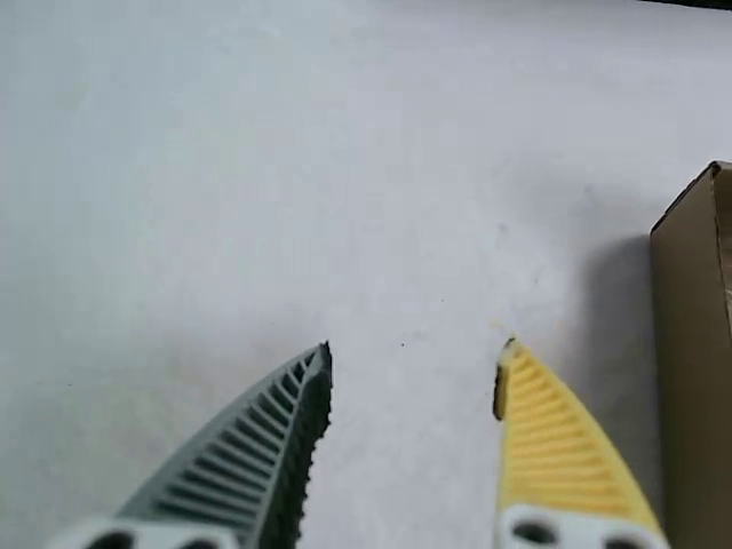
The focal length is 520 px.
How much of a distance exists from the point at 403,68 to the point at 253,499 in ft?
0.969

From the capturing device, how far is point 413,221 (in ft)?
0.868

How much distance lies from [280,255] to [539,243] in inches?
5.12

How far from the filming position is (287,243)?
25.2cm

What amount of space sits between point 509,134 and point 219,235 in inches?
6.88

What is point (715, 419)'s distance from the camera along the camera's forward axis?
0.586 ft

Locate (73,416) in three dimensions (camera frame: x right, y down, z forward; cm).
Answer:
(-11.5, 5.5, 20.3)

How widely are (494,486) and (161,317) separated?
0.155 m

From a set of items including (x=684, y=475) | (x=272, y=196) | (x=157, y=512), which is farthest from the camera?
(x=272, y=196)

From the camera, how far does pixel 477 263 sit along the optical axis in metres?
0.254

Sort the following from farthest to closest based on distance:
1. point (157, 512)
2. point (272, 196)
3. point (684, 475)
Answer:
point (272, 196) > point (684, 475) > point (157, 512)

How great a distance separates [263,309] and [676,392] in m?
0.175

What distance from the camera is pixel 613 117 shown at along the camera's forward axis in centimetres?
31.5

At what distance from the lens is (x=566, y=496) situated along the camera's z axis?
84 millimetres

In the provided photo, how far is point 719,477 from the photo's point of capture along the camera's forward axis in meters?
0.169

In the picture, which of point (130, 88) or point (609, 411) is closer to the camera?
point (609, 411)

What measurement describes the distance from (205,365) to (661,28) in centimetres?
37.5

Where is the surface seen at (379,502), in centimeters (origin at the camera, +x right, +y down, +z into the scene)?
(0.5, 8.5, 19.4)

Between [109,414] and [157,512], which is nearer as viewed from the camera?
[157,512]

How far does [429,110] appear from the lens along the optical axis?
1.010 feet

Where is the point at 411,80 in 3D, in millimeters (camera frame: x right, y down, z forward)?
(27, -121, 320)

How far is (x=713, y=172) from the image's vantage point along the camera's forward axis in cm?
21.9
